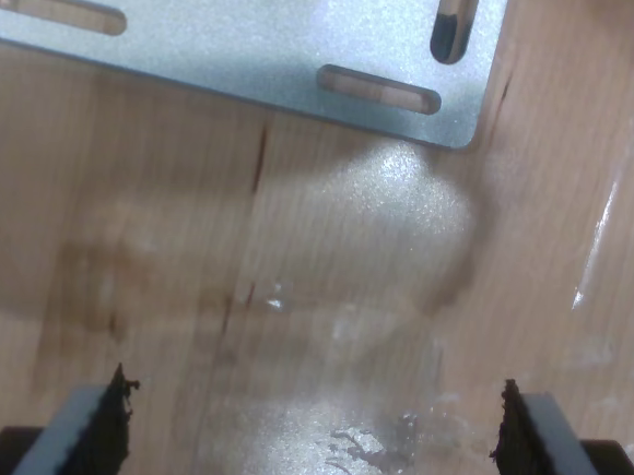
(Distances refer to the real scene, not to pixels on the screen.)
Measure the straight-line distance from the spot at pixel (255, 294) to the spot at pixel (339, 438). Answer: Estimated: 1.8 inches.
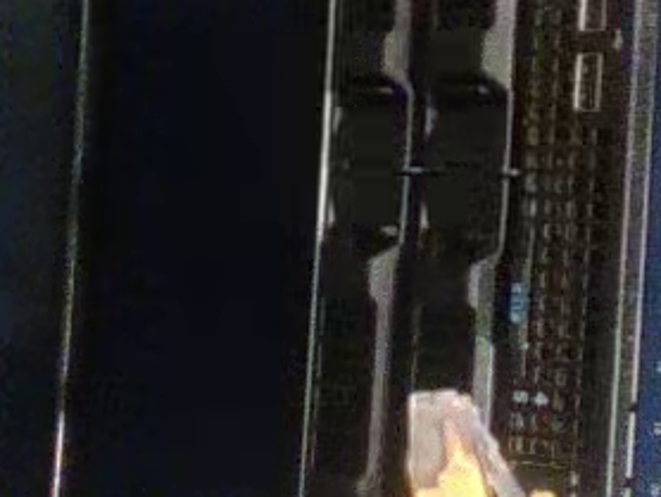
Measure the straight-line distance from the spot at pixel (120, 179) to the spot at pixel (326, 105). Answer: Estimated: 4.2 inches.
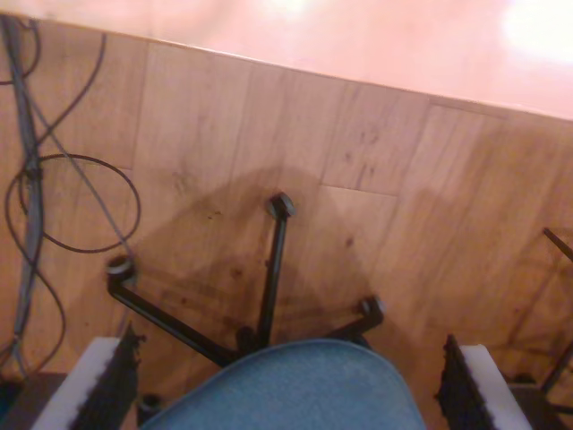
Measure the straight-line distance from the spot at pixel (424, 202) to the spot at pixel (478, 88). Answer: Estimated: 12.6 inches.
